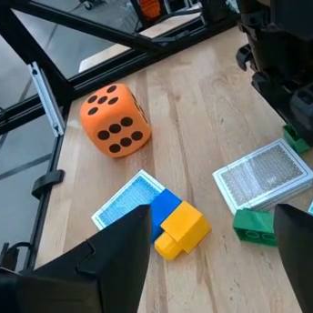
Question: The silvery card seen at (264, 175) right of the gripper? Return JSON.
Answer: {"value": true}

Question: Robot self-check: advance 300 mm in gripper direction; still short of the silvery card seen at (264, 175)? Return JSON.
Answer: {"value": false}

